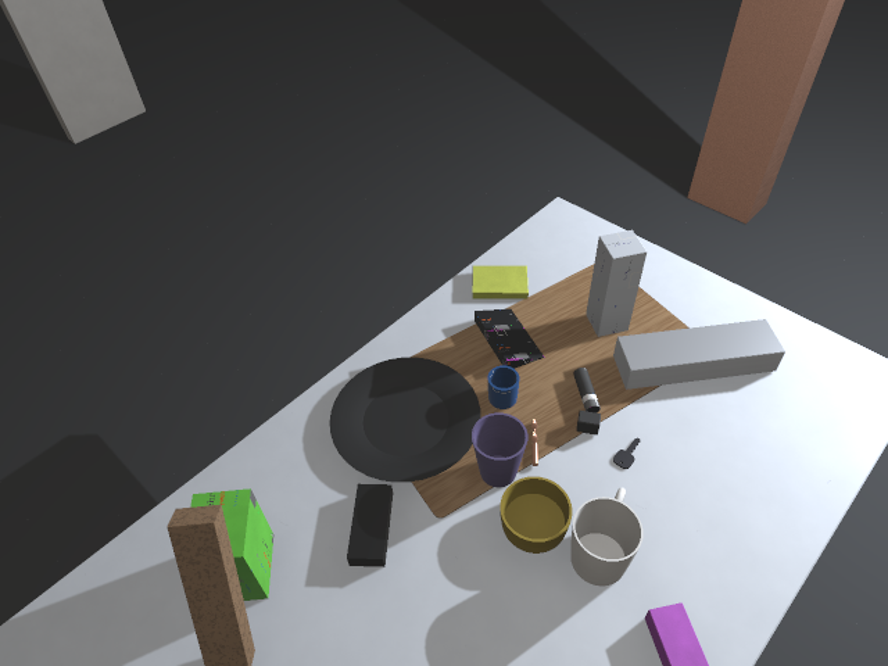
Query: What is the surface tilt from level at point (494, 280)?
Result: 0 degrees
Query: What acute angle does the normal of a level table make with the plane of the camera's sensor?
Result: 48 degrees
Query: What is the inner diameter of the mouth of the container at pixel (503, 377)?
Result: 3.8 cm
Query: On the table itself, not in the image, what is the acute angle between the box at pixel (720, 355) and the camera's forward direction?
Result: 85 degrees
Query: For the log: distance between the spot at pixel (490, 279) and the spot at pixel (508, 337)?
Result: 13.1 cm
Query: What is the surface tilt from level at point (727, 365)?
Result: 88 degrees
